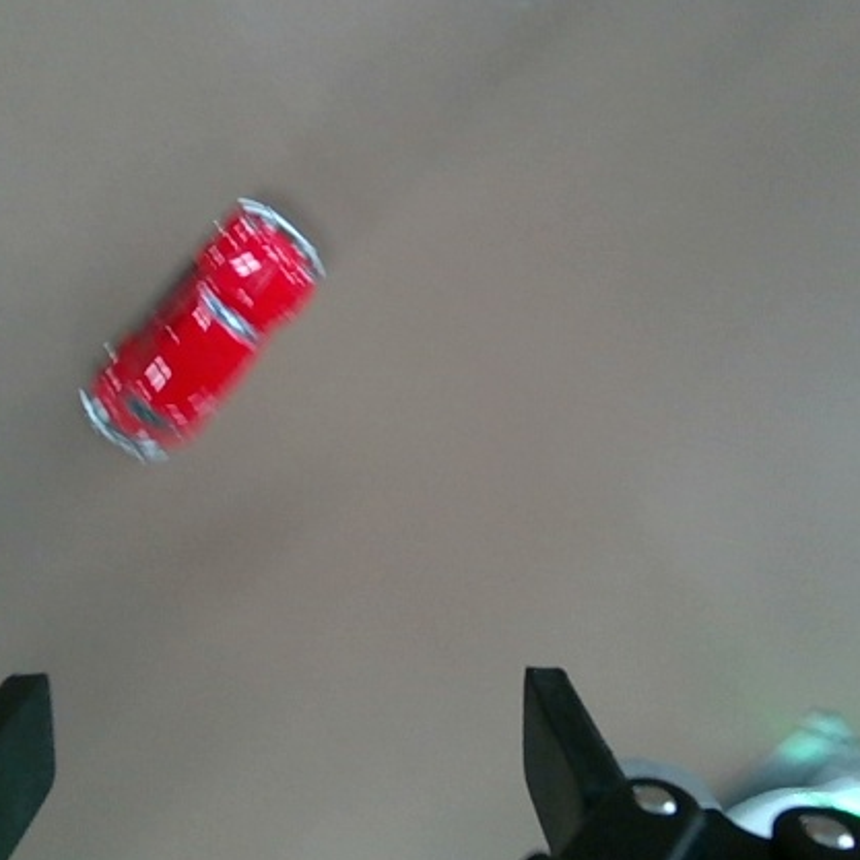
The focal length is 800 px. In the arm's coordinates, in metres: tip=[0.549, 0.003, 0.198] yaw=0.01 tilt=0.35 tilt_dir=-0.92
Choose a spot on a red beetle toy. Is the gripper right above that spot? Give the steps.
Red beetle toy: at (163, 380)
Where the gripper would land: (222, 384)
Gap right in the picture ≈ -0.023 m
Gap up in the picture ≈ 0.004 m
Picture right, in the arm's axes = (cos(yaw), sin(yaw)) = (cos(0.01), sin(0.01)) = (1.000, 0.010)
Picture up, in the arm's axes = (-sin(yaw), cos(yaw)) = (-0.010, 1.000)
Move = gap right × picture right + gap up × picture up = -0.023 × (1.000, 0.010) + 0.004 × (-0.010, 1.000) = (-0.023, 0.004) m
New position = tip + move = (0.549, 0.003) + (-0.023, 0.004) = (0.526, 0.007) m
Distance to move = √((-0.023)² + 0.004²) = 0.023 m
Lined up (within 0.02 m)? 0.023 ≥ 0.02, so no
